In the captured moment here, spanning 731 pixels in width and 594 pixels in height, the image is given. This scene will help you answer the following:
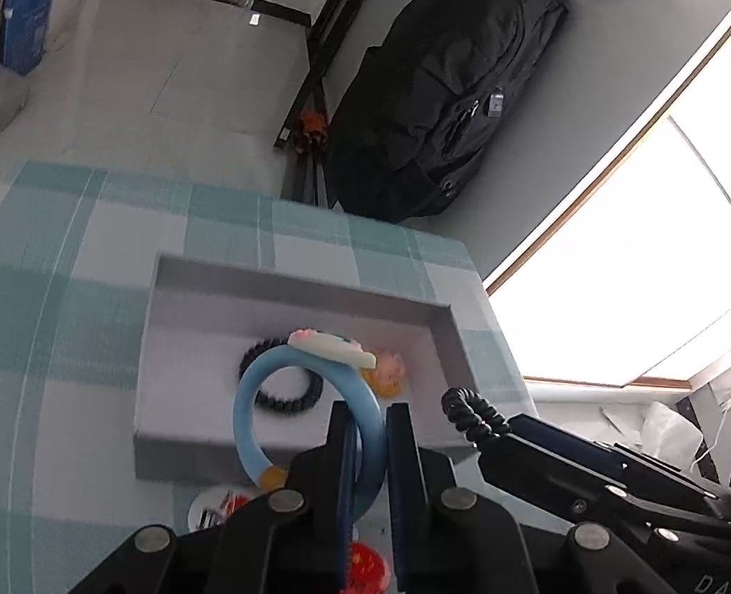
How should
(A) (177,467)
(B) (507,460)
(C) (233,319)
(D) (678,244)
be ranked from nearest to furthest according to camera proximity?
(B) (507,460) < (A) (177,467) < (C) (233,319) < (D) (678,244)

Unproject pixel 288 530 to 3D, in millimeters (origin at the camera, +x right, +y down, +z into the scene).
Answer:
(-14, 43, 70)

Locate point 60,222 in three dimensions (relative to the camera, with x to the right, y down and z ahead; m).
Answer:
(-0.208, -0.053, 0.237)

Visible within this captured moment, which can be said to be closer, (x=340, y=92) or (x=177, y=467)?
(x=177, y=467)

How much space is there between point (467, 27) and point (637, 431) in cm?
134.9

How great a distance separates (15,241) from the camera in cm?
21.0

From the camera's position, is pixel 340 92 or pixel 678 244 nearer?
pixel 678 244

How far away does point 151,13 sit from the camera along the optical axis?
1445 mm

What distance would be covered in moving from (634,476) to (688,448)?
1448 millimetres

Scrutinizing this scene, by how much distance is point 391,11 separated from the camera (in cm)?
94.1

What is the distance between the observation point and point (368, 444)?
0.105 m

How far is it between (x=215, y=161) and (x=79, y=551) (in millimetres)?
1030

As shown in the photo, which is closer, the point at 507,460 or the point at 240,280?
the point at 507,460

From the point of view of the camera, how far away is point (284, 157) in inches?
45.95

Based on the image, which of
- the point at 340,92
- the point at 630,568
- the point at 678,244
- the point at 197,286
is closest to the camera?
the point at 630,568

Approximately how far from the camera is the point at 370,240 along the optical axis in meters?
0.383

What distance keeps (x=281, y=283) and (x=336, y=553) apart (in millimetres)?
177

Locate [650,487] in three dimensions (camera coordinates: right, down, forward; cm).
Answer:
(12.5, 8.2, 14.4)

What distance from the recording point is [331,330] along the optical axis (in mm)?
269

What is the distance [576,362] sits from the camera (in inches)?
33.63

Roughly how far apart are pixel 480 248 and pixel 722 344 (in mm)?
1200

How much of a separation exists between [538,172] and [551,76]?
0.451 ft

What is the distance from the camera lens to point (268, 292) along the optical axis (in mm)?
233
